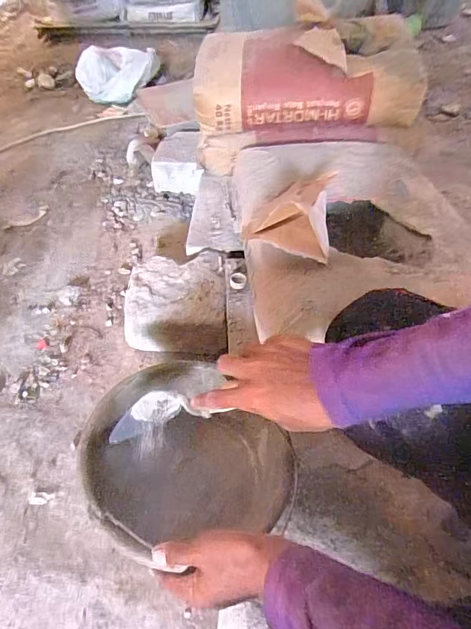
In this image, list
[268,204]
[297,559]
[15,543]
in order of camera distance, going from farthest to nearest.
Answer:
[268,204]
[15,543]
[297,559]

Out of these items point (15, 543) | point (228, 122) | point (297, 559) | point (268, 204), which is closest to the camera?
point (297, 559)

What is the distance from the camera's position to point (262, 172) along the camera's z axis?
2.624ft

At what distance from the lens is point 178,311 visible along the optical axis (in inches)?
28.86

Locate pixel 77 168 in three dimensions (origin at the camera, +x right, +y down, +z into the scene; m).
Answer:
(-0.498, -0.455, 1.241)

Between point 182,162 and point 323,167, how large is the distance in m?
0.45

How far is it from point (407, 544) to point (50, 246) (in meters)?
0.95

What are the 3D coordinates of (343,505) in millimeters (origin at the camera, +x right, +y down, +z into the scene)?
(157, 285, 615)

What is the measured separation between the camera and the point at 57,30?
1.95 metres

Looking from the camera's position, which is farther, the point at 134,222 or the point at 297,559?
the point at 134,222

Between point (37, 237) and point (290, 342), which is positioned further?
point (37, 237)

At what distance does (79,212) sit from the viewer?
1.09m

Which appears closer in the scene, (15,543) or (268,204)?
(15,543)

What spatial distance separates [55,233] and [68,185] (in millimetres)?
210

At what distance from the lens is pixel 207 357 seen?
796 millimetres

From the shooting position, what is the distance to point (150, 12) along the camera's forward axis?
1.83 m

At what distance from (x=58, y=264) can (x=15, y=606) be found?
0.69 m

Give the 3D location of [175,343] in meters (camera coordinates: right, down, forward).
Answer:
(-0.117, 0.057, 0.769)

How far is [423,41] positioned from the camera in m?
1.90

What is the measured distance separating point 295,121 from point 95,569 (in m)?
0.92

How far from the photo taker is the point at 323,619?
0.31 meters

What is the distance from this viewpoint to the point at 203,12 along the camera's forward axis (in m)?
1.87

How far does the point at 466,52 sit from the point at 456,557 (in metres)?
1.83
